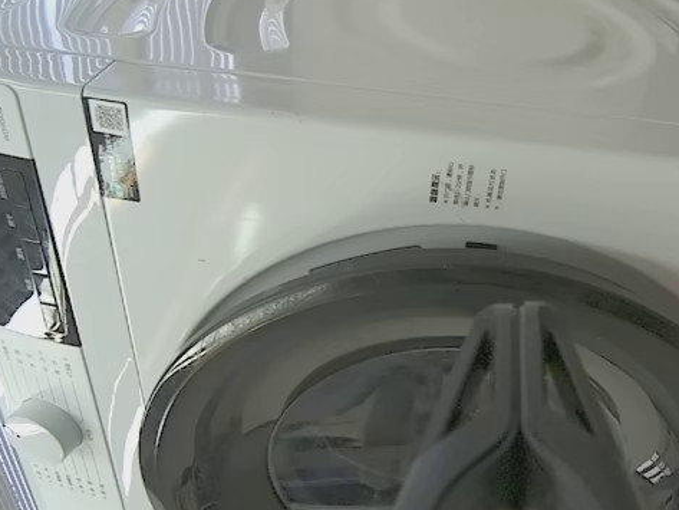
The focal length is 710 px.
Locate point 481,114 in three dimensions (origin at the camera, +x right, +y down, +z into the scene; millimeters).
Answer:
(86, -88, 433)

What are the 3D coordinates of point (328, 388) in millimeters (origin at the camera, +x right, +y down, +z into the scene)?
(-10, 99, 535)

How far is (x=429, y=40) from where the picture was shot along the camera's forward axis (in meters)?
0.543

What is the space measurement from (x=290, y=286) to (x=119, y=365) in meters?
0.175

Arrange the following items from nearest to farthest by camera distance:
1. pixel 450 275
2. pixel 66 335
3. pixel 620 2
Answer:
1. pixel 450 275
2. pixel 66 335
3. pixel 620 2

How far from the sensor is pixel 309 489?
0.623m

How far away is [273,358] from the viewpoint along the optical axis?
0.498 meters

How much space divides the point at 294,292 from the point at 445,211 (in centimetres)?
10.7

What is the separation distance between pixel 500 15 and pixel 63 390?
1.556 ft

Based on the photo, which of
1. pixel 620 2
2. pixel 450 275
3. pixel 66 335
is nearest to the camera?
pixel 450 275

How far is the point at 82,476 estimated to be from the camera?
64.3 cm

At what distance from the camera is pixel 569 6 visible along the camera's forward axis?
673 millimetres

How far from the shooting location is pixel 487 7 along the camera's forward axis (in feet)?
2.126

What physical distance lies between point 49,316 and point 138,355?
0.064 m

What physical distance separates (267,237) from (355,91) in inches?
4.32

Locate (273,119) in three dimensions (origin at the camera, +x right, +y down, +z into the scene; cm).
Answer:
(-3.8, -7.9, 42.9)

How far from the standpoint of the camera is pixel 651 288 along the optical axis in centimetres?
42.7

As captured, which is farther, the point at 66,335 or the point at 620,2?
the point at 620,2

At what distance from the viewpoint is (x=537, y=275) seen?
40.8 cm

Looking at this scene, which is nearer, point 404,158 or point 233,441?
point 404,158

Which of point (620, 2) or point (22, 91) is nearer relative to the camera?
point (22, 91)

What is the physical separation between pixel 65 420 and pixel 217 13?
33.3 cm

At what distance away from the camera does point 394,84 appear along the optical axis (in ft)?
1.517
